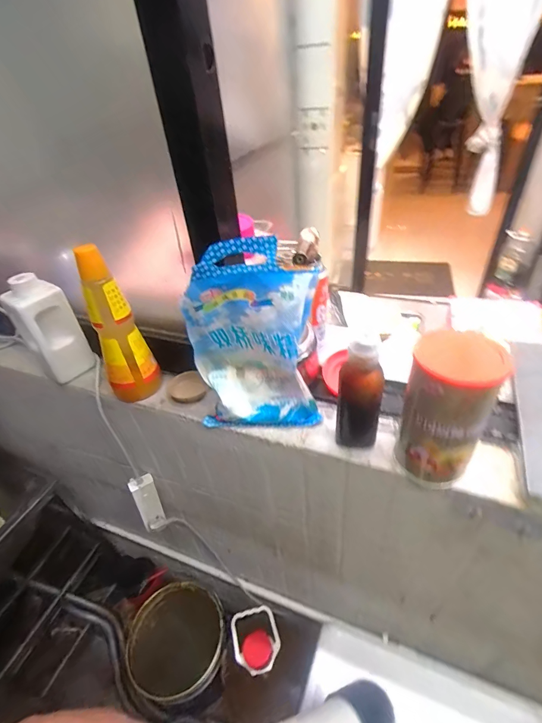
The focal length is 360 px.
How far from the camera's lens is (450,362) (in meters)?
0.397

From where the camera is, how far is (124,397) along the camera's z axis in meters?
0.674

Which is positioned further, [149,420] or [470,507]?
[149,420]

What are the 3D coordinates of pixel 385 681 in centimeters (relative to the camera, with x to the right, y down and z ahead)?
(25.8, 72.4, 81.9)

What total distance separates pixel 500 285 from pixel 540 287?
0.304 meters

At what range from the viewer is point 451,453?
0.444m

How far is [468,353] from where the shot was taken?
39.4 centimetres

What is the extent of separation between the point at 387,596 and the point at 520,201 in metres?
2.375

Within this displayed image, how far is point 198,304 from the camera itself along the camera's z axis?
0.499 meters

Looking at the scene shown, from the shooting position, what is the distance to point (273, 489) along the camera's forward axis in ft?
2.254

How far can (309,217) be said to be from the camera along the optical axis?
2460 millimetres

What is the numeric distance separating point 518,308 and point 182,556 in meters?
1.378

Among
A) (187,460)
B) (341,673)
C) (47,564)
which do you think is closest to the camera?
(187,460)

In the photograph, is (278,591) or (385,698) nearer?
(385,698)

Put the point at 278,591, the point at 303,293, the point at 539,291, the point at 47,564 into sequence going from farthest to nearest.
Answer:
the point at 539,291, the point at 47,564, the point at 278,591, the point at 303,293

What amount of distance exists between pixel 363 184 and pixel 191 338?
2388 millimetres

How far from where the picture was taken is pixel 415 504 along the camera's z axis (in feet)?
1.757

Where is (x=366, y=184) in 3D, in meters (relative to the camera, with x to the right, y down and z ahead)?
(0.654, -1.210, 2.489)

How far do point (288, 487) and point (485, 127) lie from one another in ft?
8.126

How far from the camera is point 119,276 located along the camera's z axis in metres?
1.171

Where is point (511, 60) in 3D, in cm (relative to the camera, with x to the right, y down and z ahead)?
(129.1, -161.3, 194.9)

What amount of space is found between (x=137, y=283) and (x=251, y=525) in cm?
83.8

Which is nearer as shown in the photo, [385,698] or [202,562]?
[385,698]
